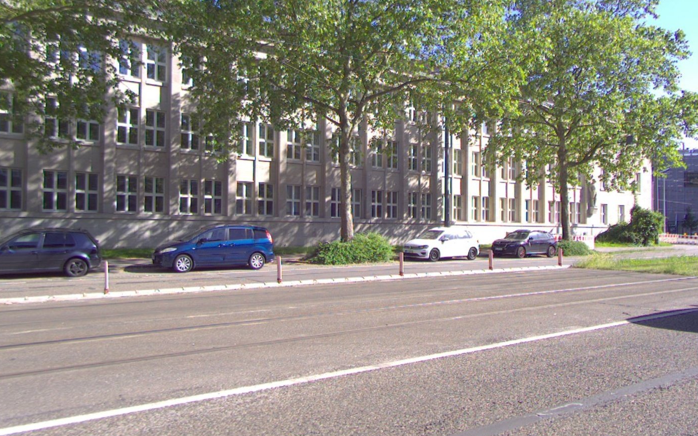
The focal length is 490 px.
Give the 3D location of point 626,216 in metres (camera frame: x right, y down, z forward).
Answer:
(26.67, -0.08, 47.84)

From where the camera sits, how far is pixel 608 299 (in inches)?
417

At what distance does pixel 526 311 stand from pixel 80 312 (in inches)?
311

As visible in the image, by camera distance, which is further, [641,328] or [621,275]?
[621,275]

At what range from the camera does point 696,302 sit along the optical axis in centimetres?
1016

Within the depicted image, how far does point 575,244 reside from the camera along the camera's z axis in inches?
1217

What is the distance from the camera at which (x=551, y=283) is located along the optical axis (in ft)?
43.8

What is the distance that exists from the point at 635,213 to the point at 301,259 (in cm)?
3729

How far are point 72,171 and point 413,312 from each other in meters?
22.5

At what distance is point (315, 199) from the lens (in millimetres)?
32649

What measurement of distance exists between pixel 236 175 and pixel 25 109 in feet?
38.6

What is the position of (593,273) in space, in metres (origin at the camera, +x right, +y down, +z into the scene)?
(7.98, 1.74, 16.26)

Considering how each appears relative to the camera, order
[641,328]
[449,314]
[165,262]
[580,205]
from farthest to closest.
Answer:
[580,205]
[165,262]
[449,314]
[641,328]

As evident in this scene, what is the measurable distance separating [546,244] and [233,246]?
18846 mm

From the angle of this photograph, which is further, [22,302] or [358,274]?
[358,274]

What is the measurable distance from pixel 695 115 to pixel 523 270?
20.5m

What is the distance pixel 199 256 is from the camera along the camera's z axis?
17.5 meters

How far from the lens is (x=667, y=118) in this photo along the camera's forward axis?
28260 millimetres

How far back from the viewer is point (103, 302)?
390 inches

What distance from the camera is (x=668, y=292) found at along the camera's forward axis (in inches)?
458

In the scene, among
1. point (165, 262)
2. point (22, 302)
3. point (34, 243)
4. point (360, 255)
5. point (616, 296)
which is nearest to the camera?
point (22, 302)

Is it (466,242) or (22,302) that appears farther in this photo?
(466,242)

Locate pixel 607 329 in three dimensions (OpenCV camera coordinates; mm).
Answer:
(3862, 1605, 7443)
